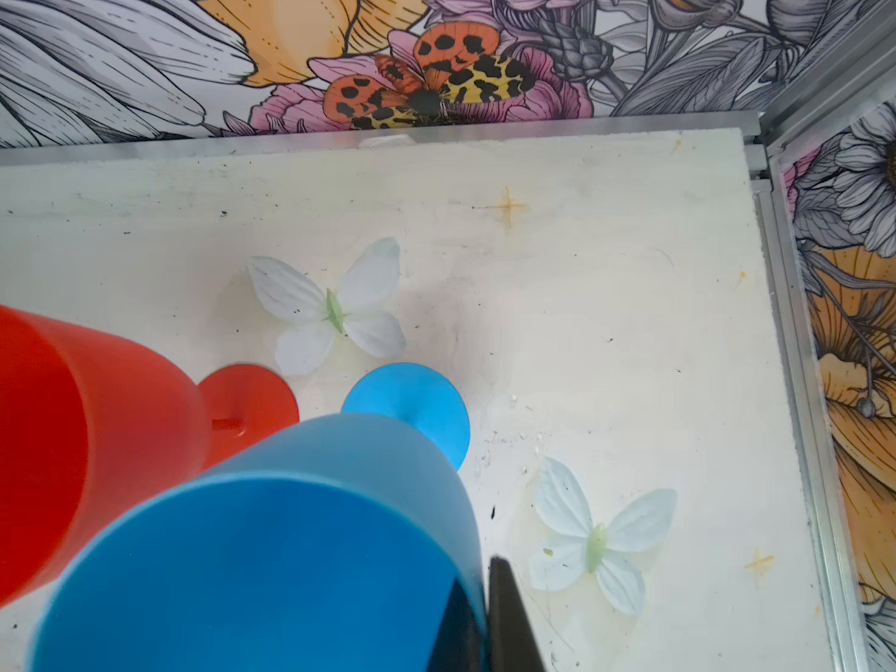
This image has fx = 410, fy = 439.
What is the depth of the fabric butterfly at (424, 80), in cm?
29.8
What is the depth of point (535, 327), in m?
0.297
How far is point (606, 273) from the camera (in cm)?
30.7
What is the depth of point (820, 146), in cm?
34.7
